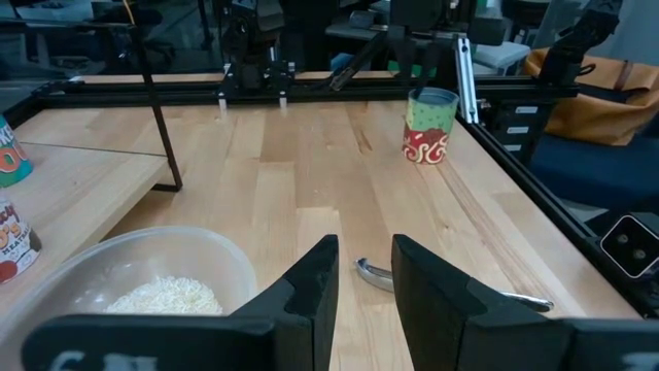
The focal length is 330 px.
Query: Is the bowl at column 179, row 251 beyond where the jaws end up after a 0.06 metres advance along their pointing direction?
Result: yep
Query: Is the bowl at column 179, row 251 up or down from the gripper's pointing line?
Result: down
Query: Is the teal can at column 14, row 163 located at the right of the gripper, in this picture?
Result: nope
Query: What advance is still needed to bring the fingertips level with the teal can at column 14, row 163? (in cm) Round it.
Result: 21
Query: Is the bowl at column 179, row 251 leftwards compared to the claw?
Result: yep
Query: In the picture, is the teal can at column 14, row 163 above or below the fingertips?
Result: above
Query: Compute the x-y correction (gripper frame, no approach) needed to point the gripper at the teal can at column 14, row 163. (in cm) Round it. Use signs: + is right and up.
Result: (-32, -3)
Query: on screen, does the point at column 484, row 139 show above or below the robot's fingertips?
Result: above
